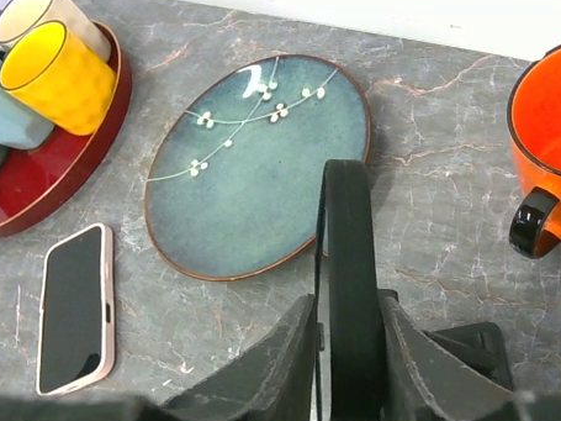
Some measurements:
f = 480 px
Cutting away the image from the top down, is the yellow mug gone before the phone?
Yes
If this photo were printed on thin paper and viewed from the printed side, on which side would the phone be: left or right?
Left
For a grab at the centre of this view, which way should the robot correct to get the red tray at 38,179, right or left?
Left
